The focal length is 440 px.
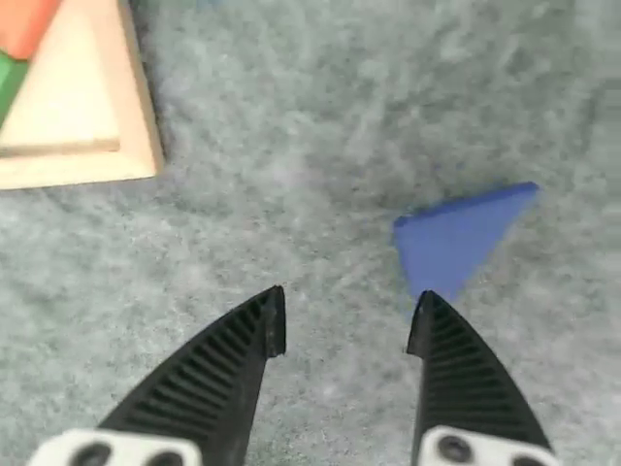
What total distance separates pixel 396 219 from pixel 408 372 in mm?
69

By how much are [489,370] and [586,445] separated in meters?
0.147

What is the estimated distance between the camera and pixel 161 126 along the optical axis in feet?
0.485

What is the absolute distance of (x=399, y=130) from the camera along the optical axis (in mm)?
146

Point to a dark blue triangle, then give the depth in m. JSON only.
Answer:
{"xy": [454, 239], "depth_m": 0.156}

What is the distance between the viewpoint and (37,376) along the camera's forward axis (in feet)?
0.619

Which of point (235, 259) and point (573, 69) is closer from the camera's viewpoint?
point (573, 69)

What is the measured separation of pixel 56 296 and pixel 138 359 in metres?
0.041

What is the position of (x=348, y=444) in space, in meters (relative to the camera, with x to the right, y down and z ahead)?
(0.013, 0.096, 0.200)

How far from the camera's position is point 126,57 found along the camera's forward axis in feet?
0.449

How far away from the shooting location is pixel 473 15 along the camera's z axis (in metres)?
0.133

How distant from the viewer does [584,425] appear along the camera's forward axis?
193 millimetres

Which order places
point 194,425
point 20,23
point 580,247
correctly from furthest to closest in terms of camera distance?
point 580,247, point 20,23, point 194,425

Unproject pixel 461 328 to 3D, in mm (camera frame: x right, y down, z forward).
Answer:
(36, 24, 110)

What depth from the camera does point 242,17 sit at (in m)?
0.135

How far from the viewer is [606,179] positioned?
0.495 ft

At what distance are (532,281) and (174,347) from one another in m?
0.145

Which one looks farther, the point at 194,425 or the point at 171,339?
the point at 171,339
